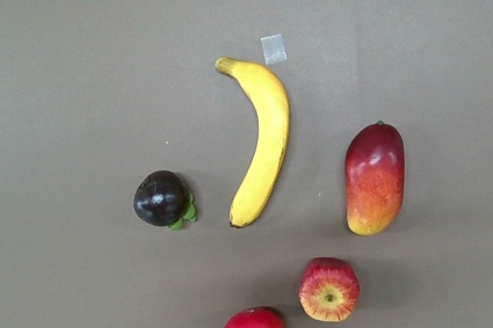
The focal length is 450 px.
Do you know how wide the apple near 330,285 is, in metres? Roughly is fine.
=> 0.06 metres.
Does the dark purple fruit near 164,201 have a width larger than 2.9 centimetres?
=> Yep.
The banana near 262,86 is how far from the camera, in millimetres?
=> 480 millimetres.
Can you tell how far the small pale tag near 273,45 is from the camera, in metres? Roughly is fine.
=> 0.50 metres.
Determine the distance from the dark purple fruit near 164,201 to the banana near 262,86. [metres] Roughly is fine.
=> 0.16 metres.
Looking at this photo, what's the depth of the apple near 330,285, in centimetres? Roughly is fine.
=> 47 centimetres.
